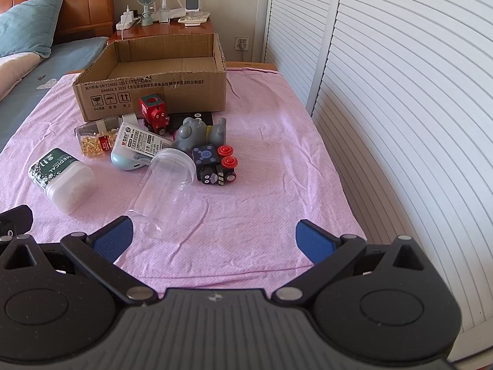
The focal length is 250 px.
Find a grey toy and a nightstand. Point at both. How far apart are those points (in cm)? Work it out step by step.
Grey toy: at (194, 133), depth ≈ 32.5 cm
Nightstand: at (158, 28), depth ≈ 105.7 cm
Offset in the image plane ≈ 63.8 cm
Depth offset = 105.7 − 32.5 = 73.2 cm
Total distance = √(offset in the image plane² + depth offset²) = √(63.8² + 73.2²) = 97.1 cm
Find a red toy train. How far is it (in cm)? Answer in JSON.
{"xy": [152, 106], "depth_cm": 35.5}
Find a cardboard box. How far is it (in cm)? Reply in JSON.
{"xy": [138, 59], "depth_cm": 57.1}
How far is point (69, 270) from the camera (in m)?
0.076
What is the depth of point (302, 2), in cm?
81.3
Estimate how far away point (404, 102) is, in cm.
37.0
